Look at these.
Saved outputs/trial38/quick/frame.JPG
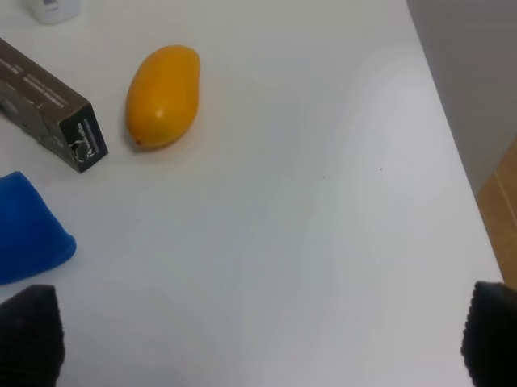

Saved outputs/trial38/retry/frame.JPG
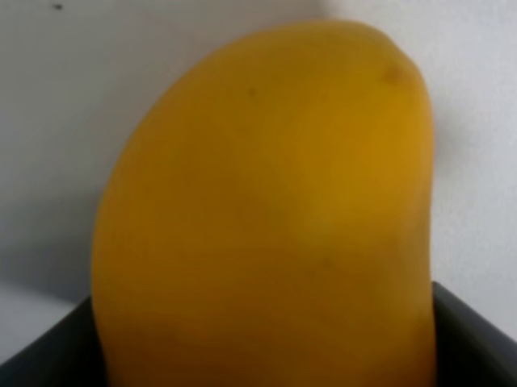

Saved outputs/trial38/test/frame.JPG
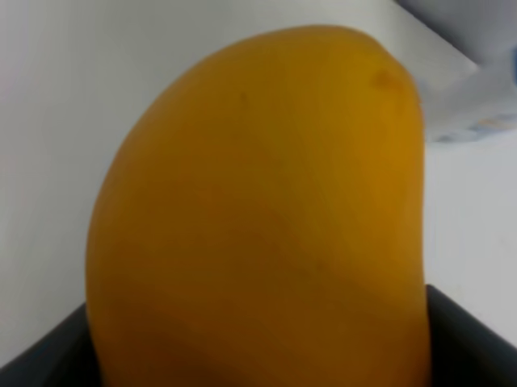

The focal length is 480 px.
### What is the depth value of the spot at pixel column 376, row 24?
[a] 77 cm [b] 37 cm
b

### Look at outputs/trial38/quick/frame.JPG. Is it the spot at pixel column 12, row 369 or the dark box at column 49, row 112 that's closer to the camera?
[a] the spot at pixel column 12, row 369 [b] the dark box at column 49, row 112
a

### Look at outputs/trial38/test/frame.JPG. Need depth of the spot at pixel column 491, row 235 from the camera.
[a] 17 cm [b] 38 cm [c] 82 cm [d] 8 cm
b

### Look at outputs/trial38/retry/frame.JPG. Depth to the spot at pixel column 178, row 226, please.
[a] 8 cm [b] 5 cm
a

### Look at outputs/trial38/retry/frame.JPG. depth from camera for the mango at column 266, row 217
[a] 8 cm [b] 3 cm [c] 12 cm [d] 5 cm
a

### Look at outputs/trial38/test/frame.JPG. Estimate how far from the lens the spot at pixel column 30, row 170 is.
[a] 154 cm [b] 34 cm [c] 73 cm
b

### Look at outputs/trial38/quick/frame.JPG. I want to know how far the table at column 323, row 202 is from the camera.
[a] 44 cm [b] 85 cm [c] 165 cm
a

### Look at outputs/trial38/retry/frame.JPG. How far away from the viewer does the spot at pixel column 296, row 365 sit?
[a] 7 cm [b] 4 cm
a

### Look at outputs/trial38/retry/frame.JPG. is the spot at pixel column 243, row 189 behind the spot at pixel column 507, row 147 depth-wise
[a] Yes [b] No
b

